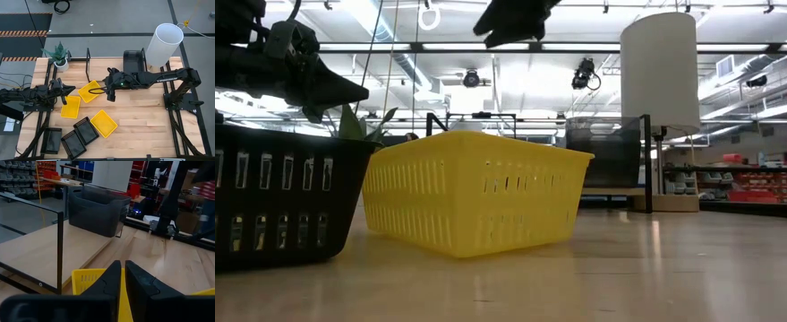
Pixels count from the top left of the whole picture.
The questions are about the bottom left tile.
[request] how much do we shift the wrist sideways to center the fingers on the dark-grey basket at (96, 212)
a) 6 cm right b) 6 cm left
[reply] b
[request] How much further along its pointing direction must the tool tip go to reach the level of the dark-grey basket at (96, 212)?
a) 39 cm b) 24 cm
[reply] a
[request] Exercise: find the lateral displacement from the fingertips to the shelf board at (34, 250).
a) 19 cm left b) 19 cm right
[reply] a
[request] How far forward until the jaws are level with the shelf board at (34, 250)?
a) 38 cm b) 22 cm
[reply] b
